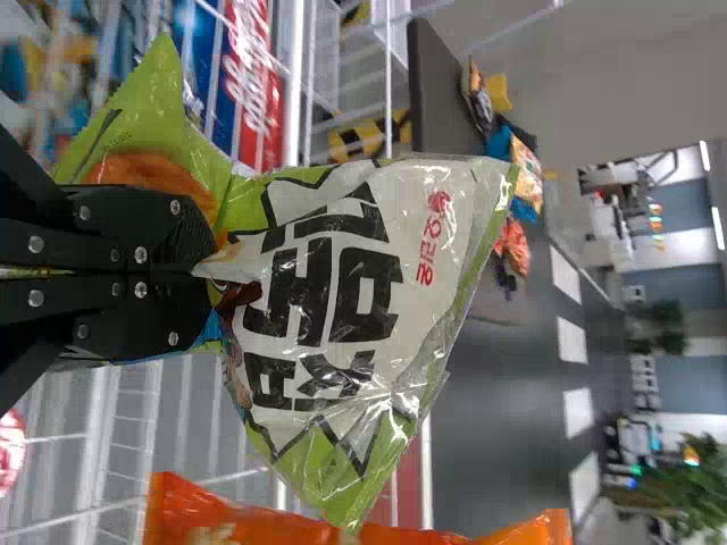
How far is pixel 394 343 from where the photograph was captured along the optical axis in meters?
0.163

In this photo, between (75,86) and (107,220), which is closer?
(107,220)

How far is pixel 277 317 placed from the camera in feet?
0.496

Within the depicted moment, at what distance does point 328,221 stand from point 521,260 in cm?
133.6

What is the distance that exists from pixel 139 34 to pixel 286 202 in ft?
0.851

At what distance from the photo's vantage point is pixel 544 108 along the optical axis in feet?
5.430

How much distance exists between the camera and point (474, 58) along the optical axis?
5.137 ft

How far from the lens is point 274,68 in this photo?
0.388 metres

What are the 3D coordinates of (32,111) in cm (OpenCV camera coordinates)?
(-26.1, -12.3, 34.4)

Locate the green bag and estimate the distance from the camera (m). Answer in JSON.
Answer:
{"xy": [329, 290], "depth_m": 0.156}

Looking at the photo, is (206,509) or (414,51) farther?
(414,51)

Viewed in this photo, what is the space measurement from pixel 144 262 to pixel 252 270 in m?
0.033

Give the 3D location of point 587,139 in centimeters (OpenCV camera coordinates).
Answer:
(86.4, -51.8, 175.3)

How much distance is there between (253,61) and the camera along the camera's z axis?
0.375 meters

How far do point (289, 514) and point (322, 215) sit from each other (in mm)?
172

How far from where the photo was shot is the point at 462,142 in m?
1.238

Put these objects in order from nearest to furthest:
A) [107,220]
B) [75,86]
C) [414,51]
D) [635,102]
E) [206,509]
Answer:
[107,220] → [206,509] → [75,86] → [414,51] → [635,102]

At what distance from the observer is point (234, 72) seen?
1.191 ft
